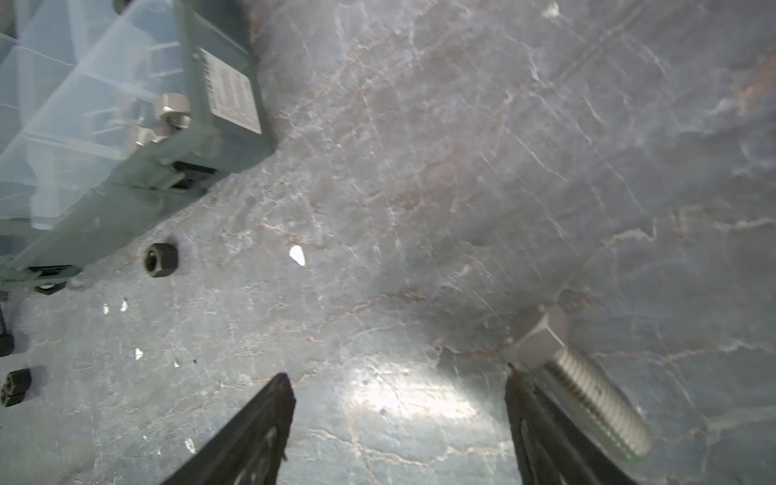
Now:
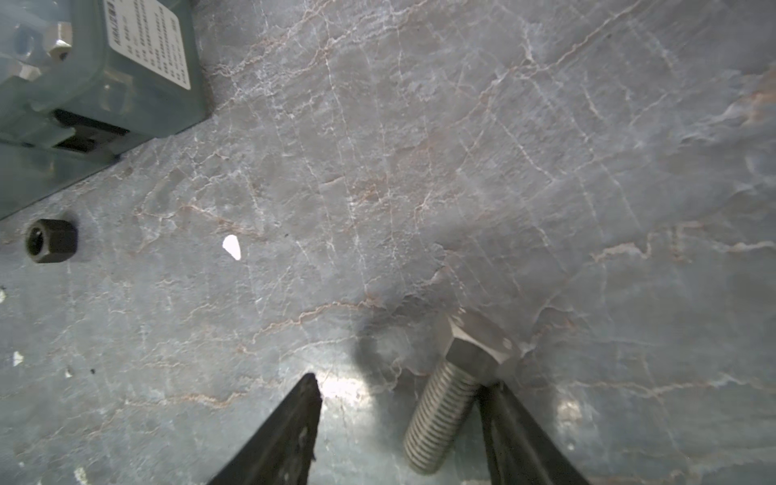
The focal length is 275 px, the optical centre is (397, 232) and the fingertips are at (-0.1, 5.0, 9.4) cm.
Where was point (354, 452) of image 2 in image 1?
[406, 419]
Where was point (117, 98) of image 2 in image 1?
[208, 146]
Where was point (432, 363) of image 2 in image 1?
[468, 342]
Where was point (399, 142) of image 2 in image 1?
[428, 159]
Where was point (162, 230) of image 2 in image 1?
[242, 246]
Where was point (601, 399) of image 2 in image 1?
[620, 367]
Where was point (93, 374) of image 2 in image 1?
[195, 363]
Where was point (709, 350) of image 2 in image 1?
[719, 319]
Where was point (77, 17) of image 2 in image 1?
[191, 94]
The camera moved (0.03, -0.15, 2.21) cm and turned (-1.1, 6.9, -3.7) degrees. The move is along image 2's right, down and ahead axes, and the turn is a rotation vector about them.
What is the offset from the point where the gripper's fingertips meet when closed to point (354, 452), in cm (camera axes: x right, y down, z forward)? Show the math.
In image 1: (406, 419)
Lens distortion: small
Without the rotation = (406, 419) rotated by (1.1, -6.9, 3.7) degrees = (361, 412)
Shift in y = 412 - 452 = -40 px
Pixels from centre = 412 - 232 = 180 px
Depth = (focal length · move down - pixels from centre · move ahead) / shift = (275 · (-0.15) - 180 · 2.21) / (-40) = (-41.25 - 397.8) / (-40) = -439.05 / (-40) = 11.0 cm
Right of the camera ≈ -1.8 cm
Down from the camera ≈ 8.2 cm
From the fingertips = (right, down, depth) - fingertips = (-1.8, 8.2, 11.0) - (-0.1, 5.0, 9.4) = (-1.7, 3.2, 1.6) cm
Would closing now pinch that exact spot? no
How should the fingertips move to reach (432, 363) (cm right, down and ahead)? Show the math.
In image 1: (468, 342)
Lens distortion: small
Without the rotation = (468, 342) rotated by (1.1, -6.9, 3.7) degrees = (426, 337)
Shift in y = 337 - 363 = -26 px
Pixels from centre = 337 - 232 = 105 px
Depth = (focal length · move down - pixels from centre · move ahead) / shift = (275 · (-0.15) - 105 · 2.21) / (-26) = (-41.25 - 232.05) / (-26) = -273.3 / (-26) = 10.5 cm
Right of the camera ≈ 1.3 cm
Down from the camera ≈ 4.7 cm
From the fingertips = (right, down, depth) - fingertips = (1.3, 4.7, 10.5) - (-0.1, 5.0, 9.4) = (1.4, -0.3, 1.1) cm
Would closing now pinch that exact spot? maybe
